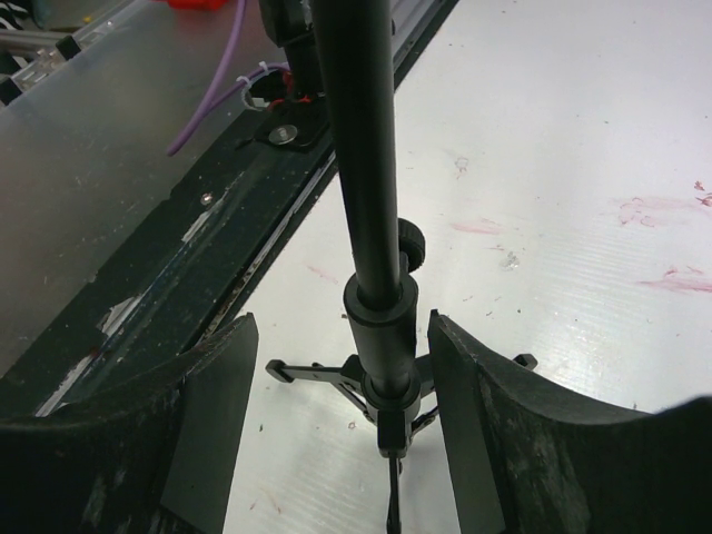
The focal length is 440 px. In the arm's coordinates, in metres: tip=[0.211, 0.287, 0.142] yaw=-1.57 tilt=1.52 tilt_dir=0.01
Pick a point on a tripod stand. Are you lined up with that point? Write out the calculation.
Tripod stand: at (384, 381)
Where the gripper would land if it went straight down: (360, 377)
Gap right in the image ≈ 0.013 m
Gap up in the image ≈ -0.015 m
Image right, in the arm's axes = (cos(yaw), sin(yaw)) = (cos(-1.57), sin(-1.57)) = (0.001, -1.000)
Image up, in the arm's axes = (-sin(yaw), cos(yaw)) = (1.000, 0.001)
Move = gap right × image right + gap up × image up = 0.013 × (0.001, -1.000) + (-0.015) × (1.000, 0.001) = (-0.015, -0.013) m
New position = tip + move = (0.211, 0.287) + (-0.015, -0.013) = (0.196, 0.274) m
Distance to move = √((-0.015)² + (-0.013)²) = 0.01985 m
Lined up (within 0.02 m)? 0.01985 < 0.02, so yes
